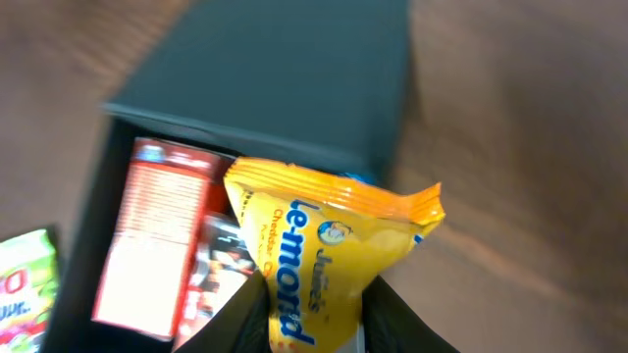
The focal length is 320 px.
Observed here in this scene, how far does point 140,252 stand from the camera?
0.239 m

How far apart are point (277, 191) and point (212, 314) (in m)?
0.170

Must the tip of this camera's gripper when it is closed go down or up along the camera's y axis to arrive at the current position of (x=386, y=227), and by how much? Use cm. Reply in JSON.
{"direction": "up", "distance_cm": 2.2}

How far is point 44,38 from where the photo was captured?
1.061 feet

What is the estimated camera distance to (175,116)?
0.217 m

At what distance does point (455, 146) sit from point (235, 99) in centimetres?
19.1

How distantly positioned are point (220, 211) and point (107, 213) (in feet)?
0.256

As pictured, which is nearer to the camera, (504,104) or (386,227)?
(386,227)

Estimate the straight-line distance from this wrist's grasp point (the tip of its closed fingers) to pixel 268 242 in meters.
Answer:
0.025

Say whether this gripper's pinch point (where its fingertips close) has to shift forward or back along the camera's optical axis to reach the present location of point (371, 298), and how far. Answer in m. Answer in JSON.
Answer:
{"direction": "back", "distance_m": 0.019}

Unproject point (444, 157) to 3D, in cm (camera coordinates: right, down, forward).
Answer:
(11.7, -1.6, 27.9)

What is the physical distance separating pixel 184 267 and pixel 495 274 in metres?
0.249

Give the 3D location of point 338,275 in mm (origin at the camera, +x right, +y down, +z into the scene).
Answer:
(6, 24, 77)

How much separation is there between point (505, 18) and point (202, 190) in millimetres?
309

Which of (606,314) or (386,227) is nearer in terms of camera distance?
(386,227)

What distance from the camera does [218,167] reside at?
246 millimetres

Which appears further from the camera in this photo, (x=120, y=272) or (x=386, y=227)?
(x=120, y=272)

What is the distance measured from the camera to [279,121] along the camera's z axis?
0.221 meters

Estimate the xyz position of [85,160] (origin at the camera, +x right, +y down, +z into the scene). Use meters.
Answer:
(-0.216, -0.014, 0.303)

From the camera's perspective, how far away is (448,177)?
277 mm

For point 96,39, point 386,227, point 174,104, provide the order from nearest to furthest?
point 386,227
point 174,104
point 96,39

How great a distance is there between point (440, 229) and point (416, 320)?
22.5cm

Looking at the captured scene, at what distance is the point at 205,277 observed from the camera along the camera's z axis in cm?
22.5

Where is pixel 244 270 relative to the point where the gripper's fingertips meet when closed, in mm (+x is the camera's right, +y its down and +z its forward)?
(-44, 29, 119)

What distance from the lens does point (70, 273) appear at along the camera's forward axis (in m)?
0.211

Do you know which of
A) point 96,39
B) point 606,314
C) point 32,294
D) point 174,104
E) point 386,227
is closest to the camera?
point 386,227

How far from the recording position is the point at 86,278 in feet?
0.730
